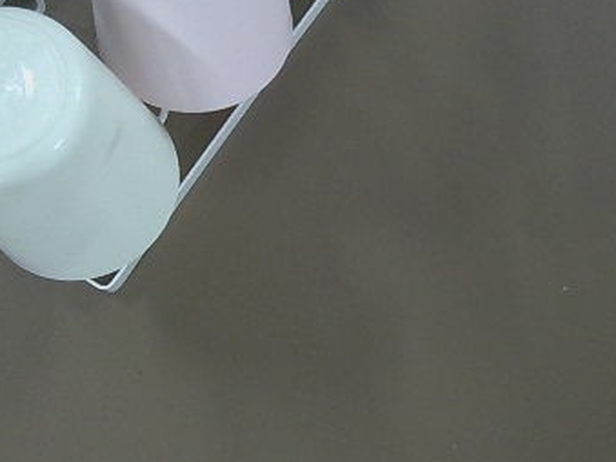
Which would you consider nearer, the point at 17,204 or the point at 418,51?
the point at 17,204

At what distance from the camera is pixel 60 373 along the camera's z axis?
387 millimetres

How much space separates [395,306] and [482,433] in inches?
2.79

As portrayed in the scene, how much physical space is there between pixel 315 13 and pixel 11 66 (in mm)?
202

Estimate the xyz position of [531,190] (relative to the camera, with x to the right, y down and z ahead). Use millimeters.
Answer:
(108, -20, 406)

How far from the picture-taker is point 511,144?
40.9 cm

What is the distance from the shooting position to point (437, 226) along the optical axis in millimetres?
402

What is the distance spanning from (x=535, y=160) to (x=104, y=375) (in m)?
0.227

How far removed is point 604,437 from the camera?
0.386 metres

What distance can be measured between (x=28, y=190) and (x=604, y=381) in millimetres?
275

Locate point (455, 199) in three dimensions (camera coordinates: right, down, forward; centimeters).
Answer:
(7.1, -1.5, 40.4)

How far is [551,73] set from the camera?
41.6 cm

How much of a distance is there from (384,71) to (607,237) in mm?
135

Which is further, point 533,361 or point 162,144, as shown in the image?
point 533,361

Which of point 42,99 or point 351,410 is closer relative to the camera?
point 42,99

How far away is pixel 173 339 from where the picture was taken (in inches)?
15.38

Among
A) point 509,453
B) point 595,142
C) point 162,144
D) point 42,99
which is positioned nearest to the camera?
point 42,99

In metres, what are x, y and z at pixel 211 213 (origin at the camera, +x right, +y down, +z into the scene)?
(-0.045, -0.008, 0.401)

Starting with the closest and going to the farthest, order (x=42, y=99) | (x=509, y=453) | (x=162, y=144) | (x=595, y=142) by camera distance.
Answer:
(x=42, y=99), (x=162, y=144), (x=509, y=453), (x=595, y=142)

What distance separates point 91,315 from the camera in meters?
0.392

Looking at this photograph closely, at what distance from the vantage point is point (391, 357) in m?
0.391

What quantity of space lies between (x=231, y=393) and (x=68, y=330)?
0.080m

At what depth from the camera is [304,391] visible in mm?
387
